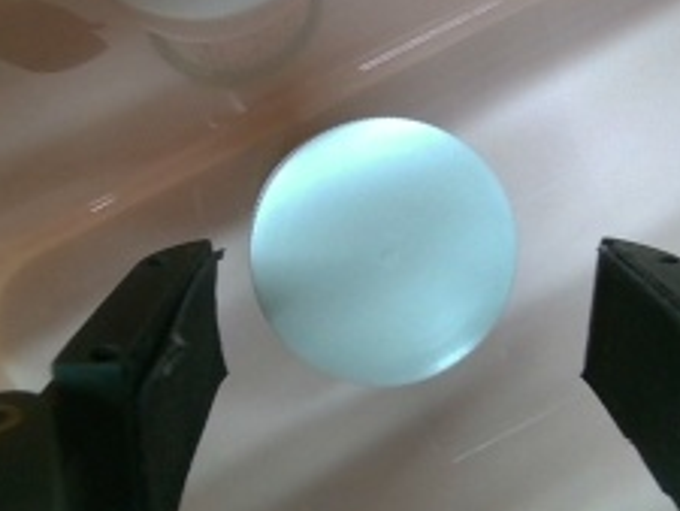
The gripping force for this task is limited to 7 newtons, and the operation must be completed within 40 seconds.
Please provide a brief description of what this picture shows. A smooth, pale blue, round object resembling a lid lies on a light, shiny surface between two dark gripper jaws.
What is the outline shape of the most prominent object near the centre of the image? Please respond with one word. Circular
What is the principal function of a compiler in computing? A compiler translates source code written in a programming language into another form, typically machine code that a computer can execute.
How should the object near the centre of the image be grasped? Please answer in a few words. Gently, by its opposite edges.
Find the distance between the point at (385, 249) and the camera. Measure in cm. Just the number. 9.8
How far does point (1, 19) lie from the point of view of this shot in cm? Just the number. 13.7
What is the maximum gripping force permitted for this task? The maximum permitted gripping force is 7 newtons.
